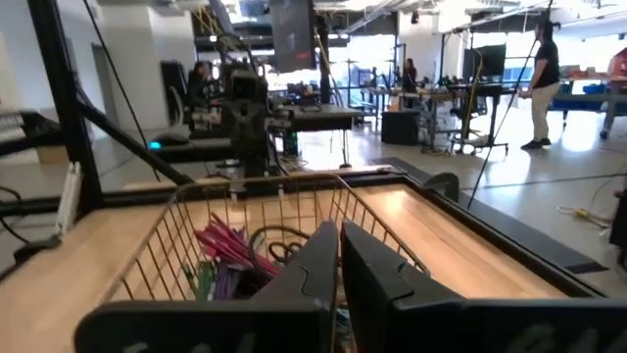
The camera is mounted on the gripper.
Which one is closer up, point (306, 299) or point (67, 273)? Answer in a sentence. Point (306, 299) is the nearer one.
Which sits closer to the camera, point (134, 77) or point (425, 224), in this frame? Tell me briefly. point (425, 224)
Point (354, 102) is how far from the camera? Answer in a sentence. It's roughly 17.6 ft from the lens.
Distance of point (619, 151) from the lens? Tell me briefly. Maybe 13.1 ft.
